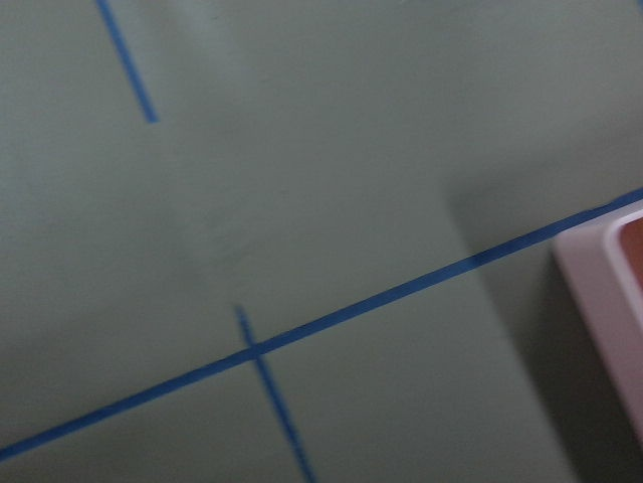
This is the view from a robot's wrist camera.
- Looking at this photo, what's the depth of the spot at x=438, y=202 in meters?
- Around 0.373 metres.
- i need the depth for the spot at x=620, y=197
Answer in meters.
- Around 0.364 metres.
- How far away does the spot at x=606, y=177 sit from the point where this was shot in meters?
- Around 0.365 metres.
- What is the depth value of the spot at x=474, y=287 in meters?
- Around 0.369 metres.
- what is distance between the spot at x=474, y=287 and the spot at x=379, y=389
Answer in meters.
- Around 0.111 metres.
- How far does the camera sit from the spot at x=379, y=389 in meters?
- Around 0.374 metres.
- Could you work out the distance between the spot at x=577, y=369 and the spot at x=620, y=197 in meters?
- Around 0.138 metres.
